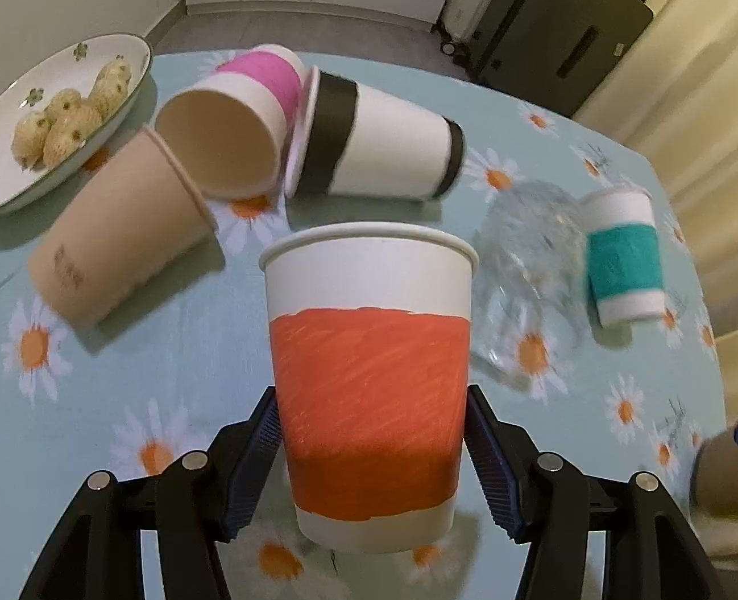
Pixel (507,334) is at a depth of 20 centimeters.
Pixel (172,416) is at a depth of 14 centimeters.
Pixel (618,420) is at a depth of 20 centimeters.
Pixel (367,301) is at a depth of 9 centimeters.
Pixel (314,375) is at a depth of 9 centimeters.
